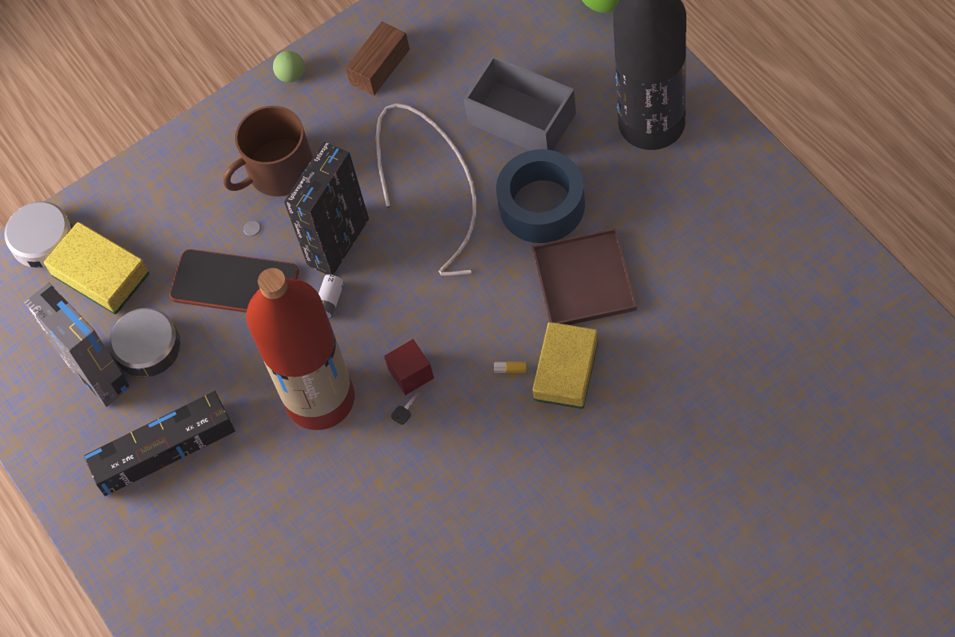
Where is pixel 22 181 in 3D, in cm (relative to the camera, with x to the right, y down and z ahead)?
(-84.9, -25.6, 347.0)

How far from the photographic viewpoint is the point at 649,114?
2.35 m

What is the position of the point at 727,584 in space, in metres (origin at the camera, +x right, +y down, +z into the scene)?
(0.289, 0.308, 2.148)

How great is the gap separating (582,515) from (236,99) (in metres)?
0.77

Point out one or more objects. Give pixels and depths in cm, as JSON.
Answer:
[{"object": "cube", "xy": [409, 367], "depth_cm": 226.6}]

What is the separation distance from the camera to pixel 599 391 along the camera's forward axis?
2274 mm

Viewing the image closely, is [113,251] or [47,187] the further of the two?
[47,187]

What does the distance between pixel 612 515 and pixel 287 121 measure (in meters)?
0.68

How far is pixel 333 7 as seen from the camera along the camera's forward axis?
358.4cm

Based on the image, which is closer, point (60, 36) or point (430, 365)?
point (430, 365)

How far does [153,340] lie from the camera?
2324 mm

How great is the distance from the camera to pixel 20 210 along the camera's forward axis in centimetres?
243.0

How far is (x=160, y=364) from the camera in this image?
91.31 inches

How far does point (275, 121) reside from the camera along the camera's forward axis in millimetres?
2440

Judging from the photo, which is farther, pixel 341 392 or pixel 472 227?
pixel 472 227

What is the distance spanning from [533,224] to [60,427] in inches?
25.35

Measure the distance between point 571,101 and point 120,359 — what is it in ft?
2.19

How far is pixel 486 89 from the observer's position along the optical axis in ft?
8.08
